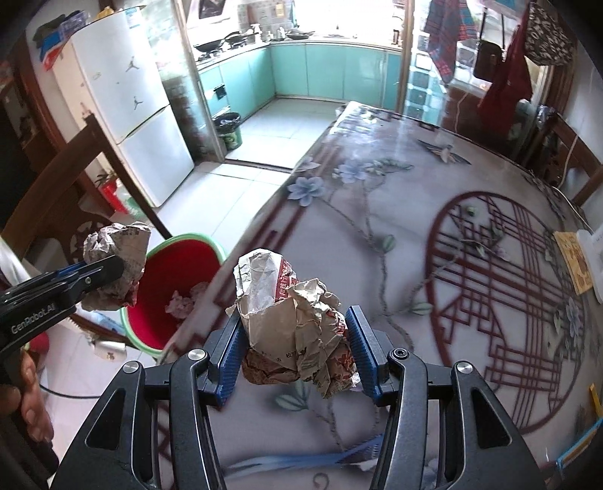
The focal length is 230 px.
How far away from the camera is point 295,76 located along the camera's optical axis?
209.6 centimetres

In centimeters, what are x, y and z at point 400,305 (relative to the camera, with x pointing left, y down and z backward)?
(-11.7, 6.5, -24.0)

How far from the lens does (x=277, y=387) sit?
8.00 inches

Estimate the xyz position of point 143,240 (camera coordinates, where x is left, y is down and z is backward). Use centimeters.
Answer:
(12.7, -0.6, -16.1)

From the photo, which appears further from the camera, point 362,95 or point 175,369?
point 362,95

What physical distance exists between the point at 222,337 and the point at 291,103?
2764mm

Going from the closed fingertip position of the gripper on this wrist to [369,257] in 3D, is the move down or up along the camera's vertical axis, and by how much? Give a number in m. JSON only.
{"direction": "up", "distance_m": 0.024}

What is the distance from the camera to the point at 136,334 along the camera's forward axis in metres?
0.32

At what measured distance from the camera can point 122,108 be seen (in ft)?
2.88

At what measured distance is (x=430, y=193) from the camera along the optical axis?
33.4cm

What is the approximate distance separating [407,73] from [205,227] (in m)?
1.36

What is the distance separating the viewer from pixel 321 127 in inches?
74.17

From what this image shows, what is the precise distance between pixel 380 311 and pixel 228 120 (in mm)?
1930

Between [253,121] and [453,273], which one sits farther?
[253,121]

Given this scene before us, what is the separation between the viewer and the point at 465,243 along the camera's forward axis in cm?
27.6

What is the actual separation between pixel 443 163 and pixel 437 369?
0.45 m

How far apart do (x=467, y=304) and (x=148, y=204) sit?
2.264 ft

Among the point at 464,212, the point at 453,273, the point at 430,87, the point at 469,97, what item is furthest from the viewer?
the point at 430,87

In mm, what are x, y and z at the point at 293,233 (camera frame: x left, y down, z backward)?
(5, -19, -307)

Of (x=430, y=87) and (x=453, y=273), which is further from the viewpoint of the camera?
(x=430, y=87)

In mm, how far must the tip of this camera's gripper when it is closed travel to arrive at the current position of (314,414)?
140

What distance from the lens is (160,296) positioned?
0.46 meters

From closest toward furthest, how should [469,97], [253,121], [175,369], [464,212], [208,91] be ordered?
[175,369], [464,212], [469,97], [208,91], [253,121]

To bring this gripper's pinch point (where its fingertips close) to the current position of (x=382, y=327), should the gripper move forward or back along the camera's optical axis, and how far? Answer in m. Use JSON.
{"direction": "forward", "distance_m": 0.099}

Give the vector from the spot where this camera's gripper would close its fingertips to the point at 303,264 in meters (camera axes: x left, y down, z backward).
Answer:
(-0.006, -0.017, -0.152)

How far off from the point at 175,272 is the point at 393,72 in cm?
238.1

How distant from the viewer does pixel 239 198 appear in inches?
56.51
